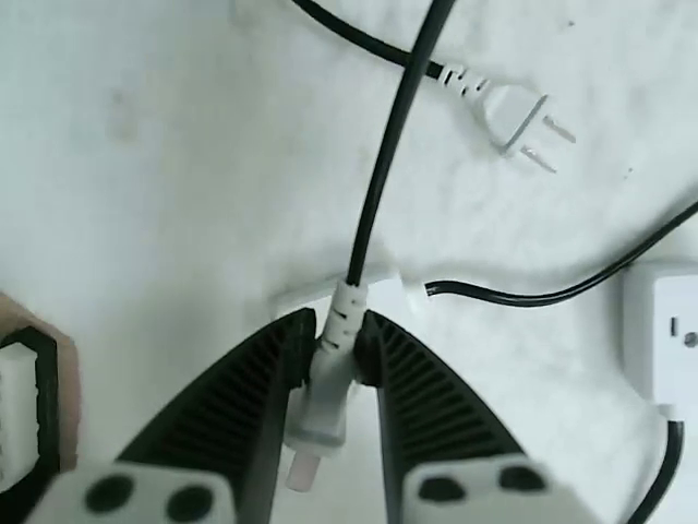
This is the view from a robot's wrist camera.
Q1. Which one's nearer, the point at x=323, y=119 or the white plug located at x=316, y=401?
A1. The white plug located at x=316, y=401.

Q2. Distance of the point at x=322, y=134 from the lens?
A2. About 18 cm.

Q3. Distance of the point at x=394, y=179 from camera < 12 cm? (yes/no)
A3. No.

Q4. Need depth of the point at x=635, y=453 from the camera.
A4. About 19 cm.

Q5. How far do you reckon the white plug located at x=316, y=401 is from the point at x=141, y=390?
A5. About 11 cm.

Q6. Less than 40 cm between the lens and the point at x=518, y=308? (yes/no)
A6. Yes.

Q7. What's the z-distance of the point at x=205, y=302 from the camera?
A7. About 19 cm.

